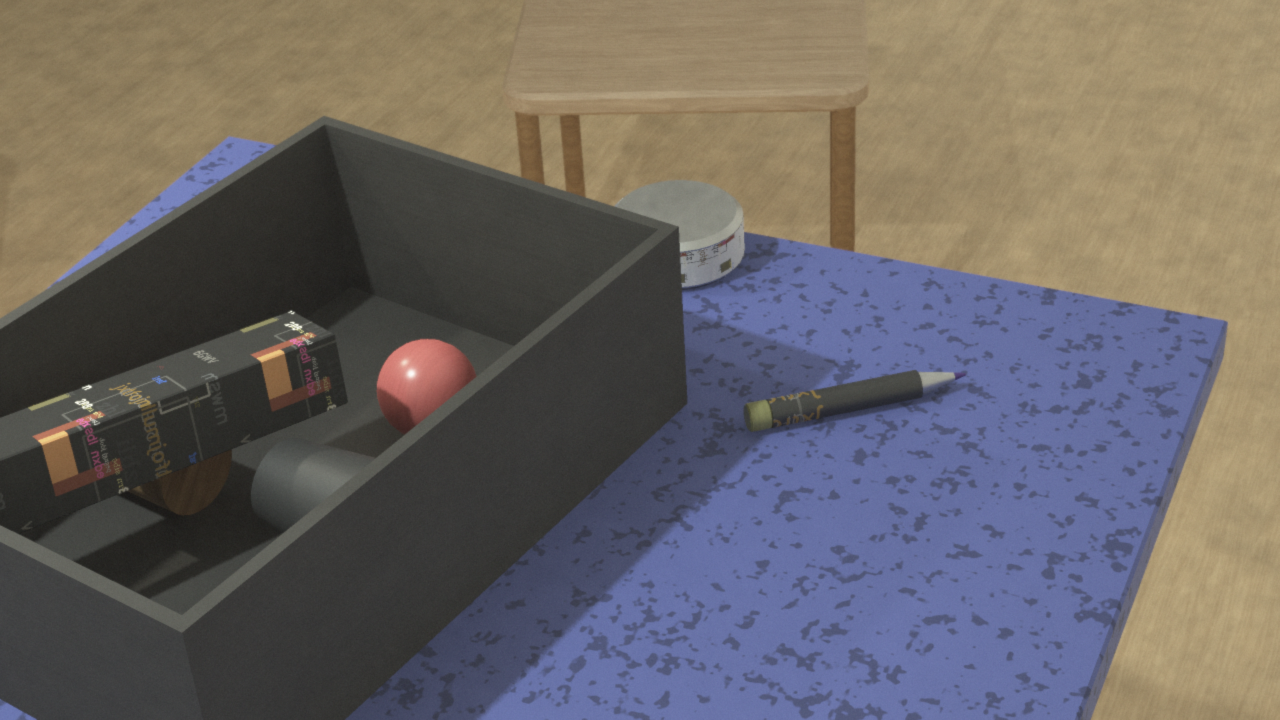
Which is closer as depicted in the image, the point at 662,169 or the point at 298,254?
the point at 298,254

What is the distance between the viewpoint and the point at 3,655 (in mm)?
994

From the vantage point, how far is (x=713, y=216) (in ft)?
4.252

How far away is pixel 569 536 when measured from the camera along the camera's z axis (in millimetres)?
1102

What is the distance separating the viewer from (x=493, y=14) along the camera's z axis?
369.3 centimetres

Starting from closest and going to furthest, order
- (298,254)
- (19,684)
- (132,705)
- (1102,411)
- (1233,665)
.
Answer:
1. (132,705)
2. (19,684)
3. (1102,411)
4. (298,254)
5. (1233,665)

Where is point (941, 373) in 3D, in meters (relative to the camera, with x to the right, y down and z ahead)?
(0.173, 0.008, 1.184)

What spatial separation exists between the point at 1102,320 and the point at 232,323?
52.1cm

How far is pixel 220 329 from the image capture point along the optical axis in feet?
4.004

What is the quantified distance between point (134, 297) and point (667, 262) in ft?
0.983

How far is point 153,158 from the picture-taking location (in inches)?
130.78

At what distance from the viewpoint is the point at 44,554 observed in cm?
92.4

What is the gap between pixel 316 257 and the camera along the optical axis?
1.274 meters

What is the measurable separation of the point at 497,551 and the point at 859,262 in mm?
359

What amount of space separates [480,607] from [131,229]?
47.3 cm

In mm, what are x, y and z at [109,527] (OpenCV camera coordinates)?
(-289, 91, 1124)

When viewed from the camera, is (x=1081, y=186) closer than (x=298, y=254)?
No
